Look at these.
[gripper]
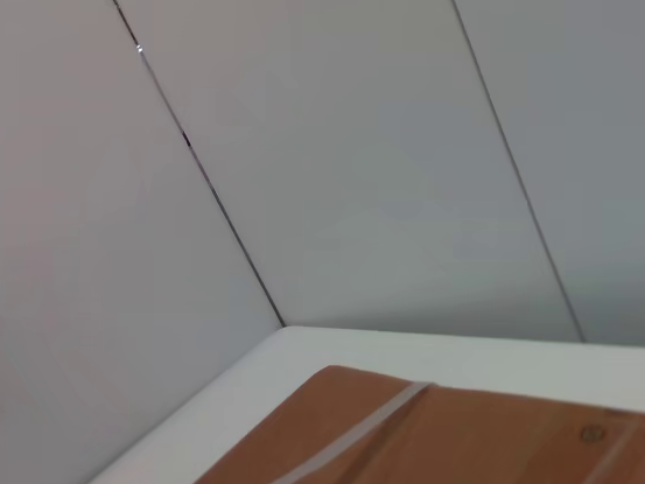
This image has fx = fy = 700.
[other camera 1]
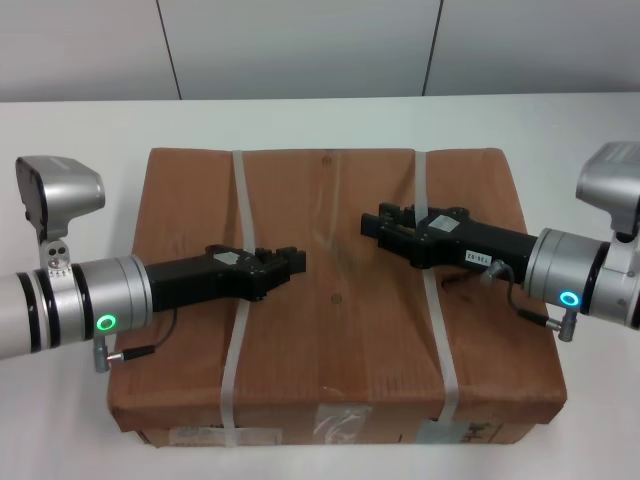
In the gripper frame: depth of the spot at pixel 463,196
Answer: 69.6 cm
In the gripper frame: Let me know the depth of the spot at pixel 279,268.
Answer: 87.7 cm
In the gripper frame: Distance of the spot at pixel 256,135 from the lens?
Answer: 79.8 cm
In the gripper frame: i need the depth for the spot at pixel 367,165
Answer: 73.4 cm
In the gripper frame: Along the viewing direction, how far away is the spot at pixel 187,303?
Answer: 82.8 cm
